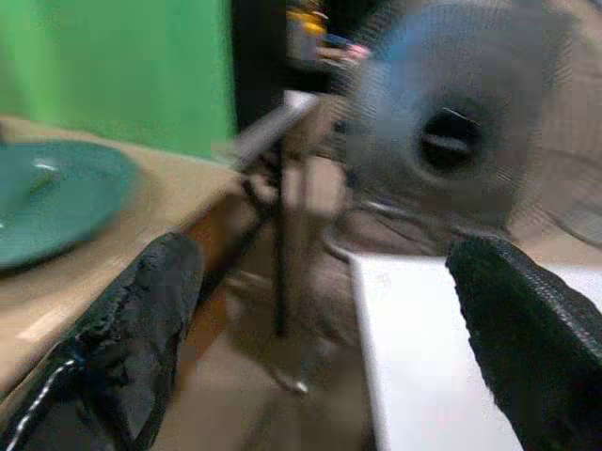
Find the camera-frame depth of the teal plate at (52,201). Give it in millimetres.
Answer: 387
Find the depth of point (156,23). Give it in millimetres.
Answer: 423
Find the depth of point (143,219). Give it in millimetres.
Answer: 379
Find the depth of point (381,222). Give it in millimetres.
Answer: 847
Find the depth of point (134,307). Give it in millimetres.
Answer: 67
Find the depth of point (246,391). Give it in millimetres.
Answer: 917
